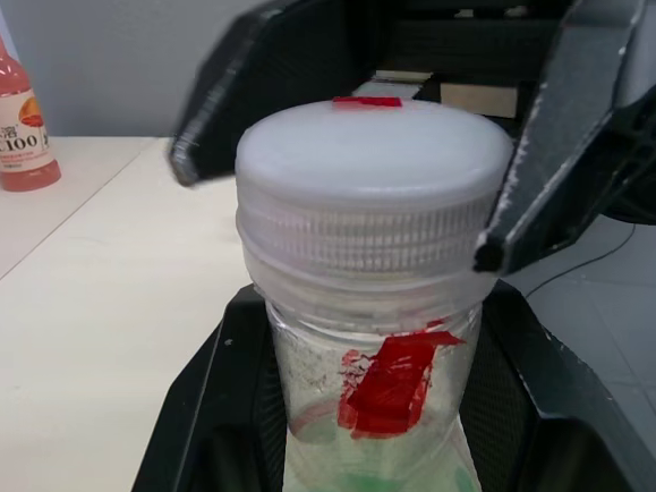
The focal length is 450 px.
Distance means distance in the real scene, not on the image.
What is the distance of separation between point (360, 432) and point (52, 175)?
562mm

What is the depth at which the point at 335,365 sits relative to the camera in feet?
0.205

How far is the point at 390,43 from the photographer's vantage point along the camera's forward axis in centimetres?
10.1

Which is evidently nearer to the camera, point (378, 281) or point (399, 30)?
point (378, 281)

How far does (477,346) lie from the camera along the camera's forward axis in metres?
0.067

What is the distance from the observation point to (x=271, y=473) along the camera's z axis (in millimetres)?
61

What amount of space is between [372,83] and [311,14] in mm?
29

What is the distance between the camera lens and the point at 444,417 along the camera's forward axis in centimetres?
7.0

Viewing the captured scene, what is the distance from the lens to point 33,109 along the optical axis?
1.596ft

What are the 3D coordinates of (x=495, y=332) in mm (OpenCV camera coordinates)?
(24, 12, 64)

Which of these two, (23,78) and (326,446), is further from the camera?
(23,78)

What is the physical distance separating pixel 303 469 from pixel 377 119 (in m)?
0.059

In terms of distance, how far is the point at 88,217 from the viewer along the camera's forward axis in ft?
1.458

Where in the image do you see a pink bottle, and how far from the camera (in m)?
(5,105), 0.462 m

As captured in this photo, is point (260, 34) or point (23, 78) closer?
point (260, 34)

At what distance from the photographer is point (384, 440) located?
71 millimetres

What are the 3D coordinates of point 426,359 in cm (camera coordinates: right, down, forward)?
(1.4, 1.6, 6.2)

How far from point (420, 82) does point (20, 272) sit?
1.263 feet
